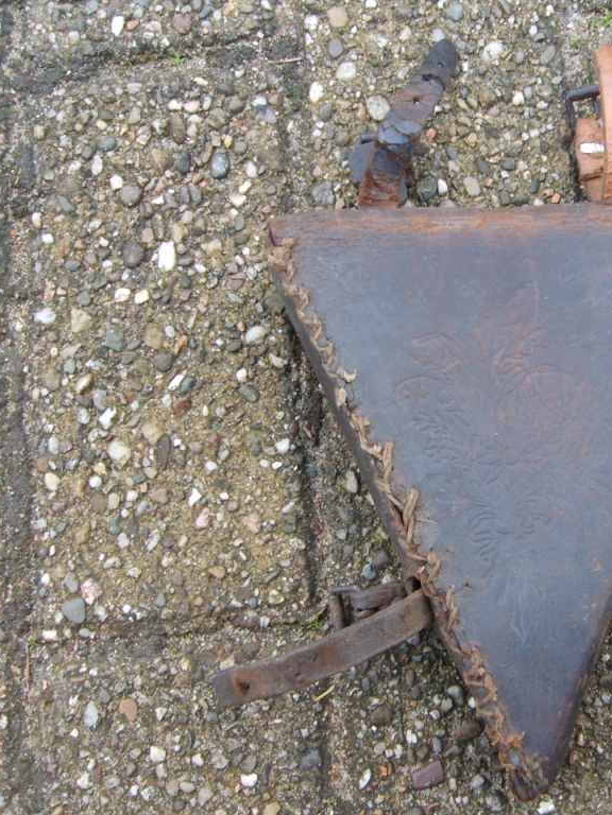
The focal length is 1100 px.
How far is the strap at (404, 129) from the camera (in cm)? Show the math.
Edges: (442, 39), (374, 207)
True size ≈ 6.9 cm
Size in the image = √((442 − 374)² + (207 − 39)²) = 181 px
Distance from the camera = focal length × true size ÷ size in the image = 1100 × 6.9 ÷ 181 = 41.9 cm
